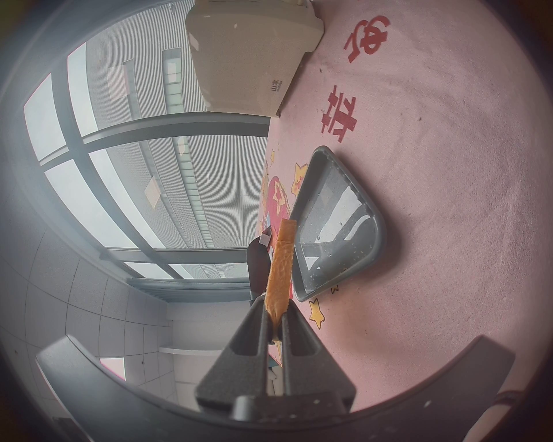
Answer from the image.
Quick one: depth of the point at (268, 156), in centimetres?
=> 40.5 centimetres
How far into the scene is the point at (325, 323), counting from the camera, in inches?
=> 5.4 inches
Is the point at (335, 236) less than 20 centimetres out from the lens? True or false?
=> true
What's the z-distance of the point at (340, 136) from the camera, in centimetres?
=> 11.1 centimetres
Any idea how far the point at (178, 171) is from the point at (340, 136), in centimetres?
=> 102.7 centimetres
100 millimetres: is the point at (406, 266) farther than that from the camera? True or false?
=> false
